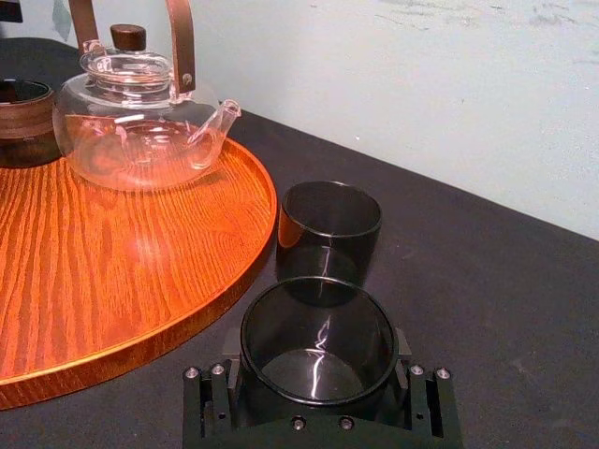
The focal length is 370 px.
front-most of the surface at [96, 323], the surface at [315, 164]	the surface at [96, 323]
nearer the camera, the surface at [208, 386] or the surface at [292, 150]	the surface at [208, 386]
closest between the surface at [258, 233] and the surface at [42, 289]	the surface at [42, 289]
distance from camera to the surface at [216, 302]	21.8 cm
dist the surface at [292, 150] to the surface at [208, 386]	33.3 cm
distance from the surface at [258, 233] to the surface at [42, 289]	14.8 cm
